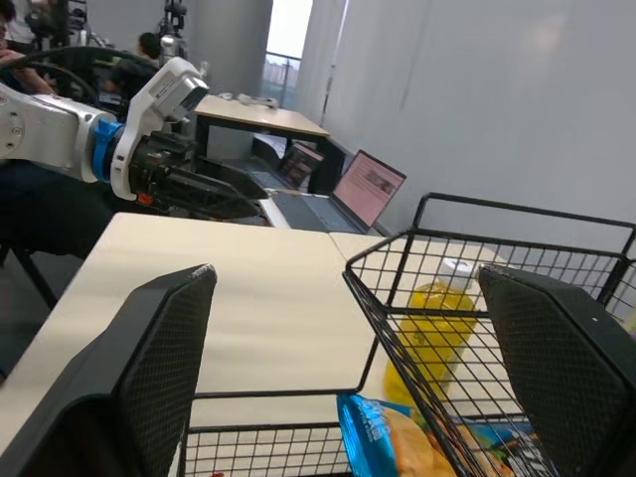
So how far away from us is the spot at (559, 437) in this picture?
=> Approx. 7.0cm
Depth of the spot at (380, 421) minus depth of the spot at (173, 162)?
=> Approx. -8.0cm
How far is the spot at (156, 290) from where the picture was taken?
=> Approx. 7.5cm
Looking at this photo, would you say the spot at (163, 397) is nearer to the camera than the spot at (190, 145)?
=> Yes
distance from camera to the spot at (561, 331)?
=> Approx. 6.9cm
